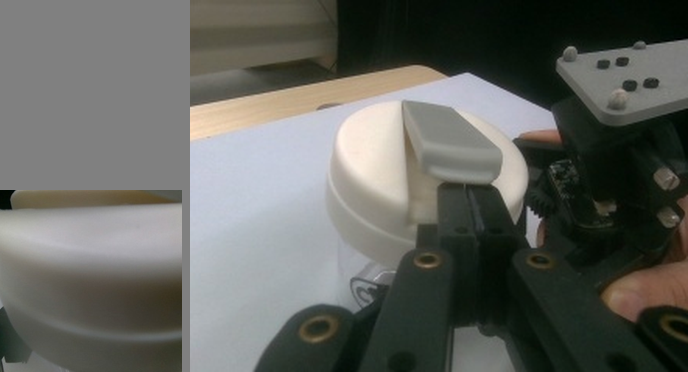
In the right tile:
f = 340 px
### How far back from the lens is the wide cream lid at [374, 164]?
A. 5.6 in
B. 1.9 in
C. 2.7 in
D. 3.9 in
D

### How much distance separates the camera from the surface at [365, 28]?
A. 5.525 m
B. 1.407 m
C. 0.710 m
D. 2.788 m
B

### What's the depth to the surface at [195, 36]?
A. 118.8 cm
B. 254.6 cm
A

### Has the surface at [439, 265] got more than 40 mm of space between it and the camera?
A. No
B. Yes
B

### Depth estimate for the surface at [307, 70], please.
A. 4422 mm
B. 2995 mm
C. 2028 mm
C

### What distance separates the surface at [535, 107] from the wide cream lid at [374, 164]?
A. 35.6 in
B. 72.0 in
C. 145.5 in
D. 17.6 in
D

